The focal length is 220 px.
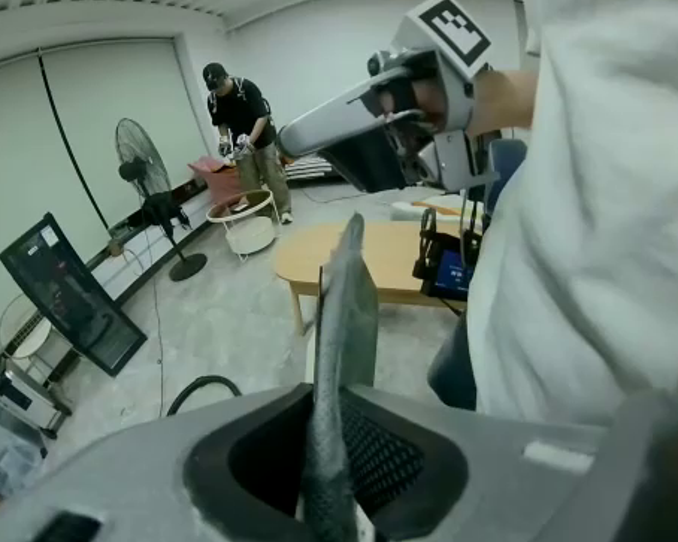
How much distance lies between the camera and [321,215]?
233.0 centimetres

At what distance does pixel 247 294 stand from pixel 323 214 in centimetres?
123.7

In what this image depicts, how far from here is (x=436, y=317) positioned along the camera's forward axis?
1.18 metres

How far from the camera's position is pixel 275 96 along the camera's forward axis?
281.9cm

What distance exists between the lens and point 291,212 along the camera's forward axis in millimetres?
2510

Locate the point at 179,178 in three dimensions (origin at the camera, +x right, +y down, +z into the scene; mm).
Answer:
(-1986, -1188, 2333)

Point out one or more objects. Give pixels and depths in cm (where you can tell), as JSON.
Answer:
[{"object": "standing fan", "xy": [145, 185], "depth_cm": 145.1}, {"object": "person", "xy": [242, 121]}, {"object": "dust bag", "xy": [342, 329]}, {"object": "black panel", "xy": [72, 299]}]

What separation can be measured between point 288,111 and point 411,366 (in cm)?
364.5

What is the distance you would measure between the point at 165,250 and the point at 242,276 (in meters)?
1.25

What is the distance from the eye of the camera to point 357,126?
14.2cm

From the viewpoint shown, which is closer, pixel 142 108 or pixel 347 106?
pixel 347 106

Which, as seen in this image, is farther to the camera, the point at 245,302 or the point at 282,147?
the point at 245,302

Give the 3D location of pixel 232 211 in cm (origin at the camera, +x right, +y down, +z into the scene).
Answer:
(-85.8, -49.0, 167.3)

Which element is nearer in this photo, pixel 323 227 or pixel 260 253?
pixel 323 227

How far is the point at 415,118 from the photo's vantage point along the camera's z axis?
15.9cm

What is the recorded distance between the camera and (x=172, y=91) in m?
1.95

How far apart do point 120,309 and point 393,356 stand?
1.72 m

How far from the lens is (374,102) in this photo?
13.5 cm
